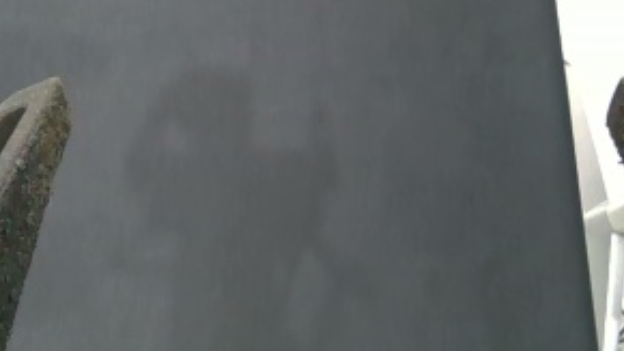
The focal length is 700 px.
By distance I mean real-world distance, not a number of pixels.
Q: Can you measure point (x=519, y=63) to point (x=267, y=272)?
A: 24.7 centimetres
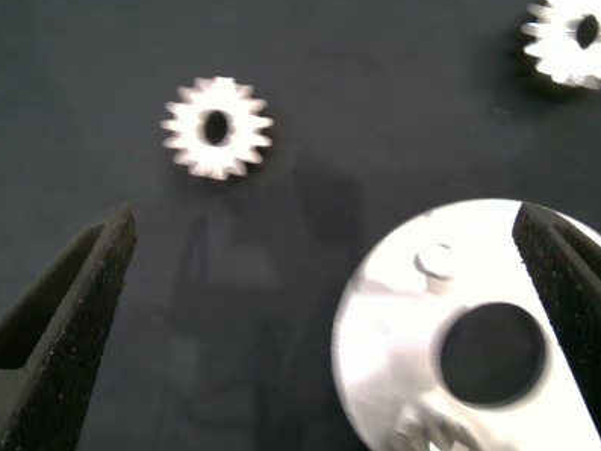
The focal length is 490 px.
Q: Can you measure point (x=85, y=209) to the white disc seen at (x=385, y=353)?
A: 15.7 centimetres
